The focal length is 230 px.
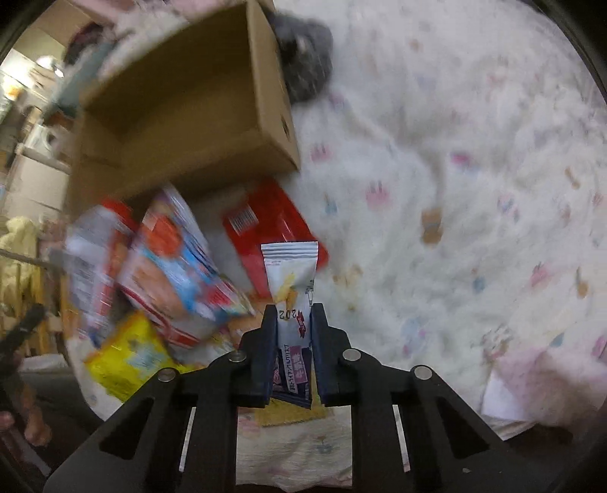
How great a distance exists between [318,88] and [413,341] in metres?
0.26

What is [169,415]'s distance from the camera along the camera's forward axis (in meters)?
0.05

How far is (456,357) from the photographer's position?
130 millimetres

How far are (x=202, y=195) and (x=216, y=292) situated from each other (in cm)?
11.7

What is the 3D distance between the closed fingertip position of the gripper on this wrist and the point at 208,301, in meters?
0.07

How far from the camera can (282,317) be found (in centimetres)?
10.7

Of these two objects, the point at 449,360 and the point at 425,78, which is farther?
the point at 425,78

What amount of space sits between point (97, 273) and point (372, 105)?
0.944 feet

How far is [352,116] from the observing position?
0.20 m

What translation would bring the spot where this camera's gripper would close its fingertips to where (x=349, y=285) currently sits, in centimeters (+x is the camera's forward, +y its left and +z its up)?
(3.4, -3.9, 1.3)

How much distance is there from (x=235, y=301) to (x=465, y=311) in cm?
17.4

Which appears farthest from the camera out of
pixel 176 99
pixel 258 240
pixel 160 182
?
pixel 176 99

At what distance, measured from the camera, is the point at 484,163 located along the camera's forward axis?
14.4 centimetres

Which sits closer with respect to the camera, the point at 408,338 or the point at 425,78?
the point at 408,338

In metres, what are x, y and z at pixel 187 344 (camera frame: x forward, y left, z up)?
(0.175, 0.091, -0.079)

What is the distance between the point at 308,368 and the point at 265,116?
13.9 cm

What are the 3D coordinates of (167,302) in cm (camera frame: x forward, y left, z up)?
(15.3, 9.3, -3.7)

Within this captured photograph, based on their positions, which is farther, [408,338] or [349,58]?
[349,58]

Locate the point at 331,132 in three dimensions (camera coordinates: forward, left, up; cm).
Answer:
(21.1, -3.7, 12.0)

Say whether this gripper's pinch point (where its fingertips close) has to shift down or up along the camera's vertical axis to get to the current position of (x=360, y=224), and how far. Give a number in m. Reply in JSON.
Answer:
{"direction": "up", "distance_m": 0.058}

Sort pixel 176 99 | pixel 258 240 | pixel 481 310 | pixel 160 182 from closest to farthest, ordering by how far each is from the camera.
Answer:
pixel 481 310, pixel 160 182, pixel 258 240, pixel 176 99

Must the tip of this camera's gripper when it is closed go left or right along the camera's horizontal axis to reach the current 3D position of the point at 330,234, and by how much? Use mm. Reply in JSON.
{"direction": "right", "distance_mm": 27}

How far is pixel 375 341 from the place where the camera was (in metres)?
0.14

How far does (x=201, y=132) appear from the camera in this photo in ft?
0.80

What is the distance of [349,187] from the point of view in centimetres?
18.5

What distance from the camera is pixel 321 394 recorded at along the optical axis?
0.07 m

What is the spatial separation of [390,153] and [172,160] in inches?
9.90
